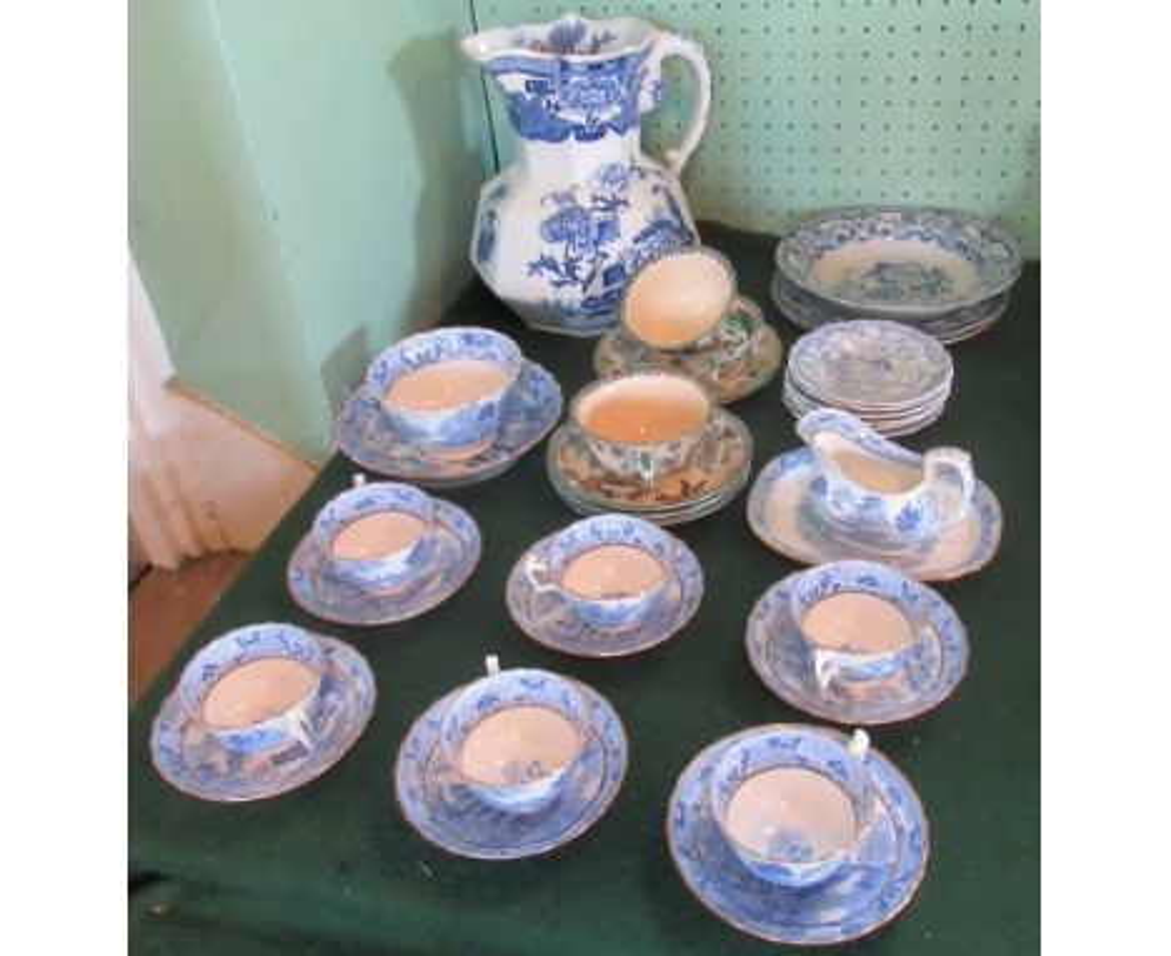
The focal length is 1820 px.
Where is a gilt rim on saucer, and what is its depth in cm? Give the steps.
Position in the image: (876, 767)
Opposite edges: (666, 812), (929, 854)
Span in the image = √((929 - 666)² + (854 - 812)²) = 266 px
Real span ≈ 16.0 cm
Depth = focal length × real span / span in the image = 1820 × 16.0 / 266 = 109.5 cm
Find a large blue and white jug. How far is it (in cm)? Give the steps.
Position in the image: (581, 166)
Opposite edges: (559, 331), (601, 21)
Span in the image = √((601 - 559)² + (331 - 21)²) = 313 px
Real span ≈ 24.9 cm
Depth = focal length × real span / span in the image = 1820 × 24.9 / 313 = 144.8 cm
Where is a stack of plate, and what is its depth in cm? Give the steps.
Position in the image: (897, 271)
Opposite edges: (776, 269), (1019, 274)
Span in the image = √((1019 - 776)² + (274 - 269)²) = 243 px
Real span ≈ 20.0 cm
Depth = focal length × real span / span in the image = 1820 × 20.0 / 243 = 149.8 cm
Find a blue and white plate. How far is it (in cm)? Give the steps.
Position in the image: (809, 904)
Opposite edges: (671, 852), (924, 872)
Span in the image = √((924 - 671)² + (872 - 852)²) = 254 px
Real span ≈ 14.6 cm
Depth = focal length × real span / span in the image = 1820 × 14.6 / 254 = 104.6 cm
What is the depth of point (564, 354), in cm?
148.6
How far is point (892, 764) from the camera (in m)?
1.10
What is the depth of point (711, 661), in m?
1.19
